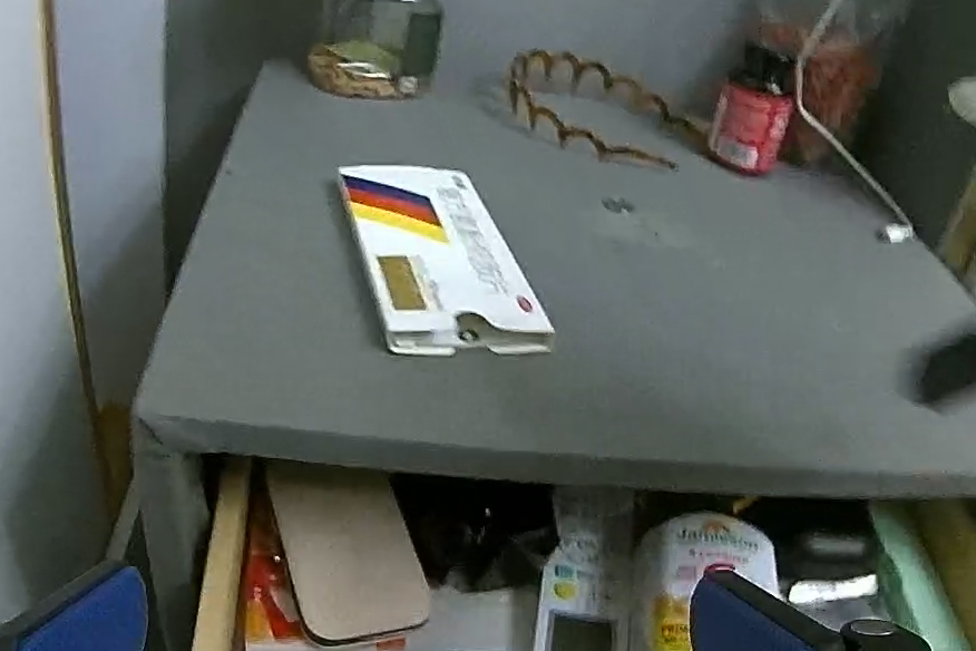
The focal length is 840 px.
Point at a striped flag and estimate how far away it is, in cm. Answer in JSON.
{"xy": [397, 204], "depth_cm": 42.0}
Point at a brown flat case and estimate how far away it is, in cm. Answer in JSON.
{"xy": [349, 567], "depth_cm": 38.1}
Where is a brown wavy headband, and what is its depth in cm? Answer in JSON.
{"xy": [594, 105], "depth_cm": 61.3}
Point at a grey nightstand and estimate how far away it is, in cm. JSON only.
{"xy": [672, 367], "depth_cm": 34.6}
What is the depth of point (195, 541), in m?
0.355
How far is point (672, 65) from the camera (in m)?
0.634
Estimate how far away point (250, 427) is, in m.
0.297
